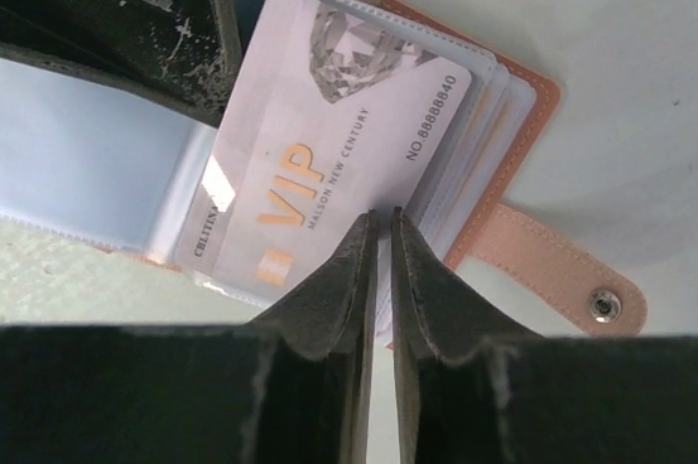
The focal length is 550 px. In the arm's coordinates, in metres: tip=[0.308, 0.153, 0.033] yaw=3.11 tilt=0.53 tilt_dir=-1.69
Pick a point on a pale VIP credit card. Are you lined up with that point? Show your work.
Pale VIP credit card: at (349, 95)
Spot straight below the gripper: (379, 189)
Error right in the picture ≈ -0.008 m
Error up in the picture ≈ 0.035 m
Picture right, in the arm's axes = (cos(yaw), sin(yaw)) = (cos(3.11), sin(3.11)) = (-1.000, 0.032)
Picture up, in the arm's axes = (-sin(yaw), cos(yaw)) = (-0.032, -1.000)
Move = error right × picture right + error up × picture up = -0.008 × (-1.000, 0.032) + 0.035 × (-0.032, -1.000) = (0.007, -0.035) m
Goal = tip + move = (0.308, 0.153) + (0.007, -0.035) = (0.315, 0.118) m
Distance to move = √(0.007² + (-0.035)²) = 0.036 m
Lined up (within 0.02 m)? 0.036 ≥ 0.02, so no
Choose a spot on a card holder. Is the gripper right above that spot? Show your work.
Card holder: at (559, 271)
Spot straight below the gripper: (379, 189)
Error right in the picture ≈ 0.061 m
Error up in the picture ≈ -0.031 m
Picture right, in the arm's axes = (cos(yaw), sin(yaw)) = (cos(3.11), sin(3.11)) = (-1.000, 0.032)
Picture up, in the arm's axes = (-sin(yaw), cos(yaw)) = (-0.032, -1.000)
Move = error right × picture right + error up × picture up = 0.061 × (-1.000, 0.032) + (-0.031) × (-0.032, -1.000) = (-0.060, 0.033) m
Goal = tip + move = (0.308, 0.153) + (-0.060, 0.033) = (0.248, 0.186) m
Distance to move = √((-0.060)² + 0.033²) = 0.068 m
Lined up (within 0.02 m)? 0.068 ≥ 0.02, so no
